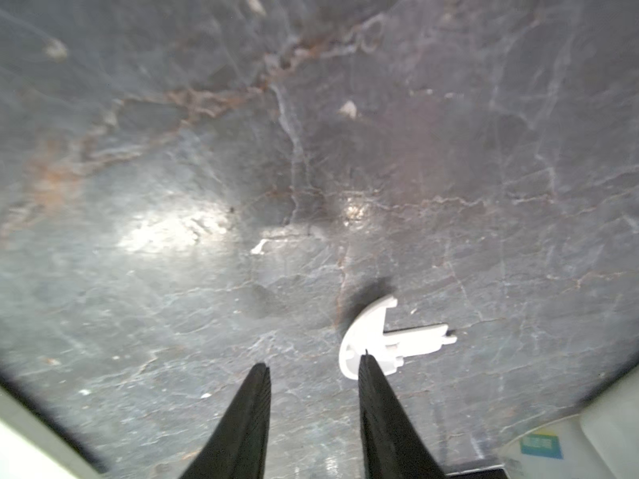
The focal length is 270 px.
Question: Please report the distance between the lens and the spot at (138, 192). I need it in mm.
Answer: 72mm

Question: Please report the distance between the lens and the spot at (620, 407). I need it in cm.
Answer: 18cm

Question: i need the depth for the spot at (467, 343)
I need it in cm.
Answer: 14cm

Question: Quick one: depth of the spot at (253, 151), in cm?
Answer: 7cm

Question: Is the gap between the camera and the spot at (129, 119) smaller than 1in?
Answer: No

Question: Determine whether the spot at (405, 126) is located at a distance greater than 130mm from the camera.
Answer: No

